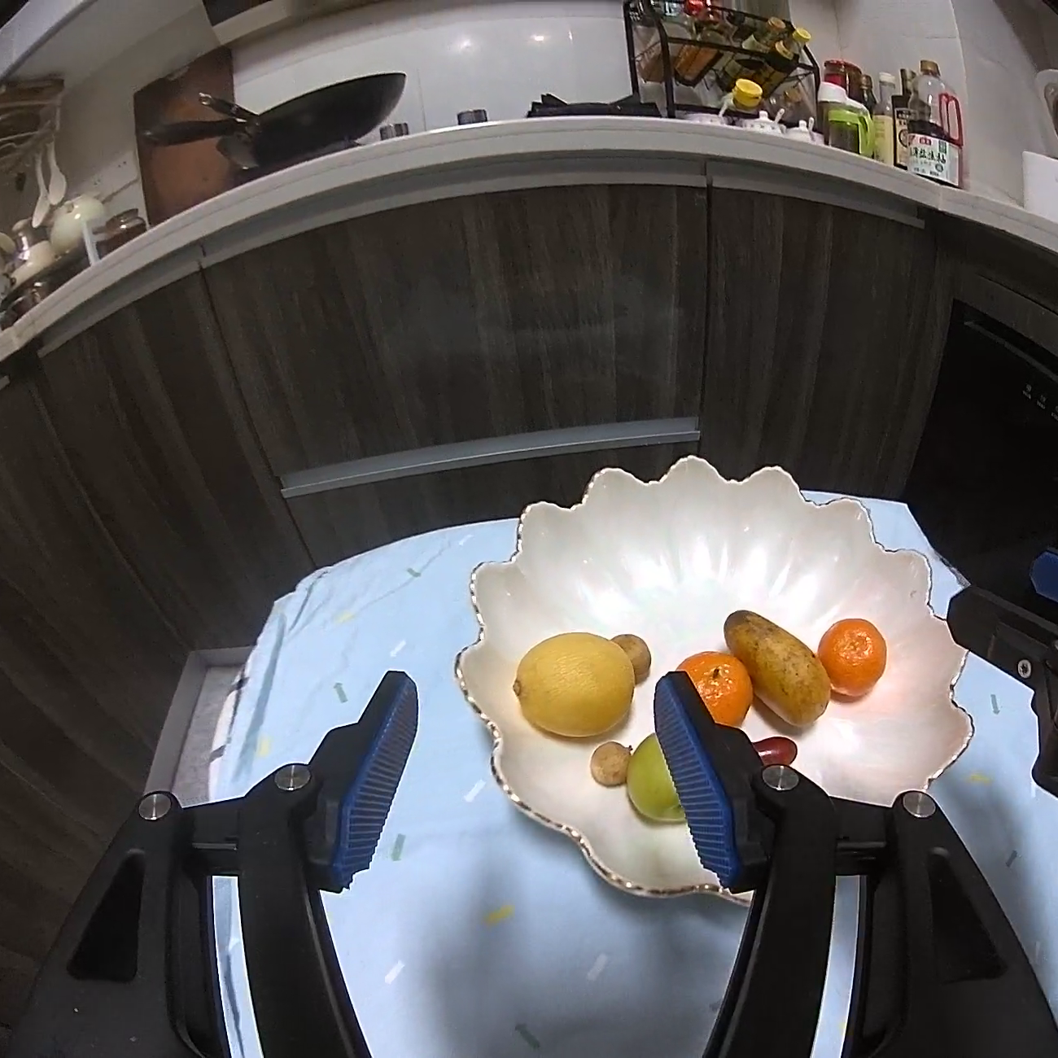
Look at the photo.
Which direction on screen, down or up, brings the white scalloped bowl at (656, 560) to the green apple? down
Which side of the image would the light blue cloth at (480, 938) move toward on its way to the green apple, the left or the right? right
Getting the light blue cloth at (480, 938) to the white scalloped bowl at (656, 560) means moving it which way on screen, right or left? right
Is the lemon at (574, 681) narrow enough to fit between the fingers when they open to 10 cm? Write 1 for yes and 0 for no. 1
